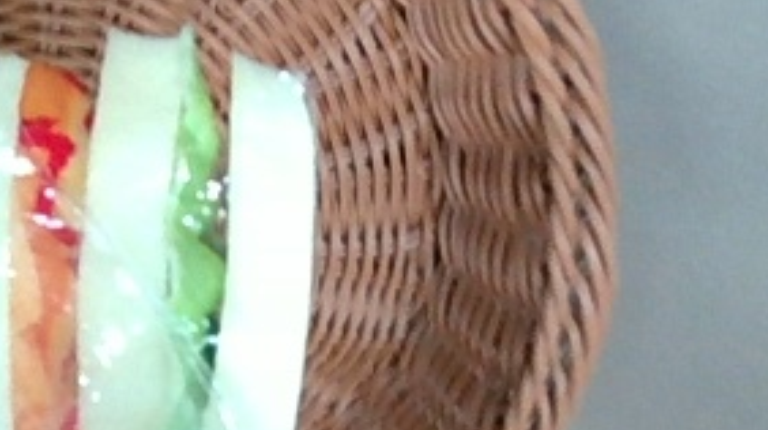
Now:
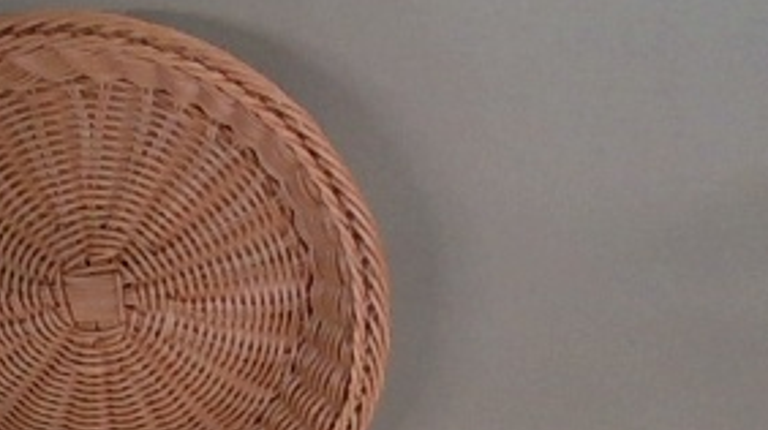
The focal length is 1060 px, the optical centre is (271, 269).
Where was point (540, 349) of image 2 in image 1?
out of view
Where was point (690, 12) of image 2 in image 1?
out of view
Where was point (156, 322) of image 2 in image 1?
hidden
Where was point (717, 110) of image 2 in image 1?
out of view
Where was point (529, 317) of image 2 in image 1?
out of view
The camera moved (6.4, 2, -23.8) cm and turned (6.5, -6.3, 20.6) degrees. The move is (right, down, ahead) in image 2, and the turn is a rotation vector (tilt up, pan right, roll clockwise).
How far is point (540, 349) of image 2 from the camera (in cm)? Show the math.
Match in image 1: out of view, so can't triangulate
Estimated depth ~ 56.2 cm
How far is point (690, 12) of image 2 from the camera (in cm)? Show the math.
Match in image 1: out of view, so can't triangulate
Estimated depth ~ 50.0 cm
